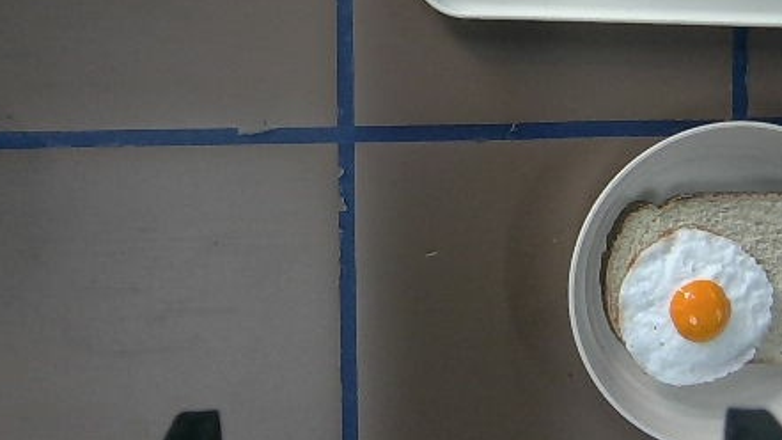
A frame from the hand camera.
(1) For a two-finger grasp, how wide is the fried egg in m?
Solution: 0.091
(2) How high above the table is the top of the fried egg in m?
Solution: 0.035
